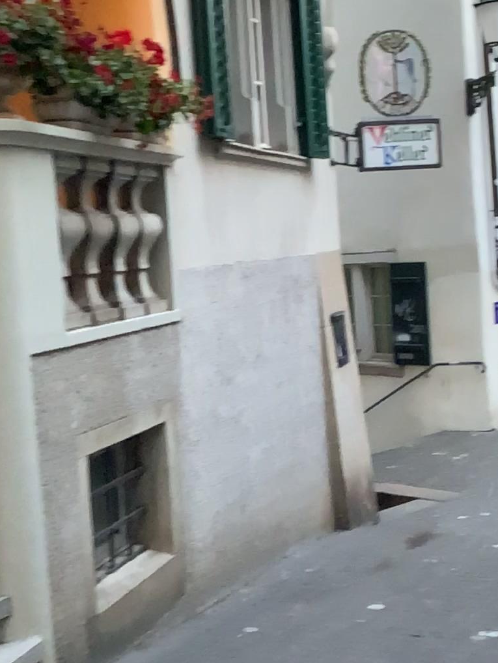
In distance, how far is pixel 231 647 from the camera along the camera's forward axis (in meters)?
4.74

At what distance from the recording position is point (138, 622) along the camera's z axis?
4.93 metres

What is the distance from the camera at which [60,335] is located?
14.4ft

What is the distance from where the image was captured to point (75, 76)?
4.39 m

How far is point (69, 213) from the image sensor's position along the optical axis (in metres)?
4.78

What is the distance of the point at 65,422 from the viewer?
443 centimetres

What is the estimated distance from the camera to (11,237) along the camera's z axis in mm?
4075

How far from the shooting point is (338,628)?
4.99 m
